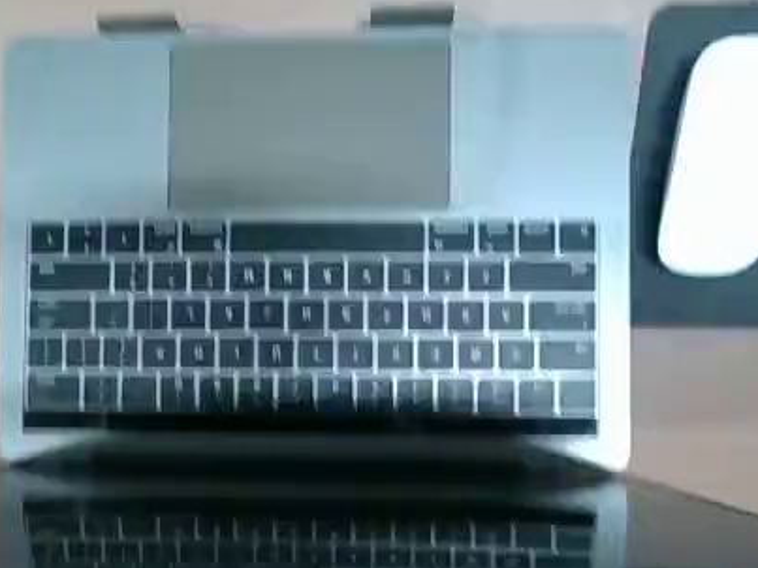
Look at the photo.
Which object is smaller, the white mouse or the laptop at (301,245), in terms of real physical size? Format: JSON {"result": "white mouse"}
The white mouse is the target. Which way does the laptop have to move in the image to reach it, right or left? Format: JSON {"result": "right"}
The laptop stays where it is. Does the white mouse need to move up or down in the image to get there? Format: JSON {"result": "down"}
